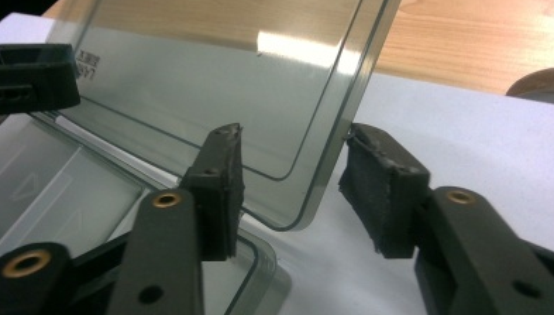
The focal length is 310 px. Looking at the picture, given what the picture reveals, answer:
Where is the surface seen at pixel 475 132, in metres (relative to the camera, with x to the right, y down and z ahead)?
(0.080, -0.010, 0.123)

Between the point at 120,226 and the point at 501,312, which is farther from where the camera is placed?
the point at 120,226

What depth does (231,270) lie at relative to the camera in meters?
0.12

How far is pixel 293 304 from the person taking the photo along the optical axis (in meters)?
0.11

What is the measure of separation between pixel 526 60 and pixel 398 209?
0.465ft

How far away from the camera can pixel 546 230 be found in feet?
0.33

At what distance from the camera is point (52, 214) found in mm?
126

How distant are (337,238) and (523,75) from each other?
127 mm

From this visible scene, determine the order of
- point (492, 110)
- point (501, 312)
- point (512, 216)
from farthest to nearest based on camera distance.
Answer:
1. point (492, 110)
2. point (512, 216)
3. point (501, 312)

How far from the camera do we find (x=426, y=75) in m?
0.17

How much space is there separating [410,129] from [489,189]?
3.8 cm

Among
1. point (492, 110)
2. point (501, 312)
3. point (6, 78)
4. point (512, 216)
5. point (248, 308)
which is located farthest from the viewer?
point (6, 78)

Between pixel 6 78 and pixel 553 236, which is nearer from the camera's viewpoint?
pixel 553 236

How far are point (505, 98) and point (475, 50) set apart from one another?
56 mm

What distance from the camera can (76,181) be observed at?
5.11 inches

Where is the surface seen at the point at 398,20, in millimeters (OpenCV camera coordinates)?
(78, -88, 198)

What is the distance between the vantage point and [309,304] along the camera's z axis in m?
0.11

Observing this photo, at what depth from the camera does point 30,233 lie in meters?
0.12

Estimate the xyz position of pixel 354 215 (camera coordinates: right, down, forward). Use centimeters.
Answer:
(3.1, 2.3, 12.2)

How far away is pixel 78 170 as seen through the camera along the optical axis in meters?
0.13

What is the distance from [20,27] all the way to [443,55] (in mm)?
435

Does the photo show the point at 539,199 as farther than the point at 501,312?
Yes

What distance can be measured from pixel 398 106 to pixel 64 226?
158mm
